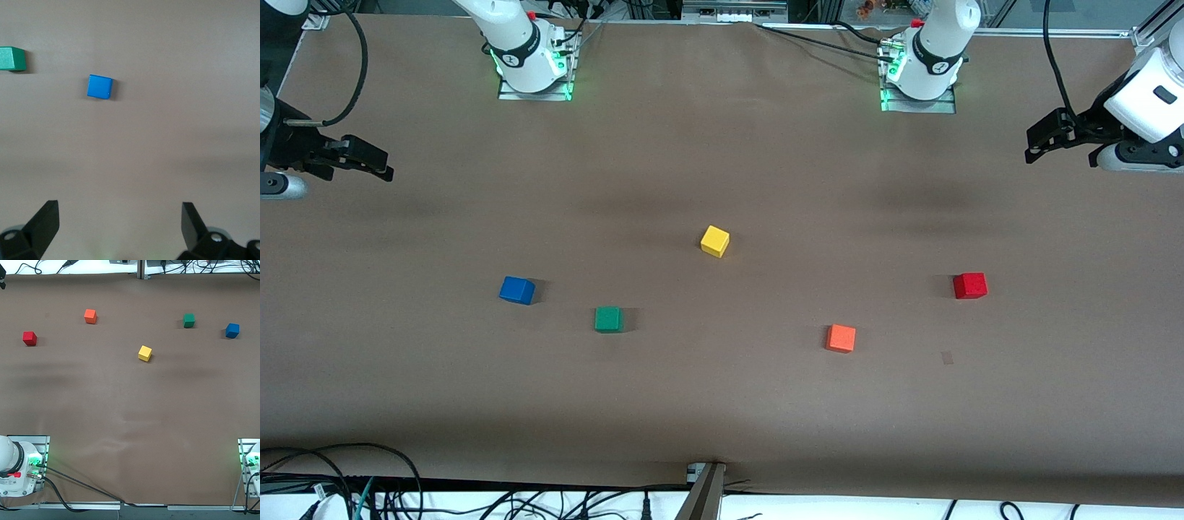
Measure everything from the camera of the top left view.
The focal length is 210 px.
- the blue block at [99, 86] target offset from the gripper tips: 70 mm to the left, 122 mm up, 328 mm forward
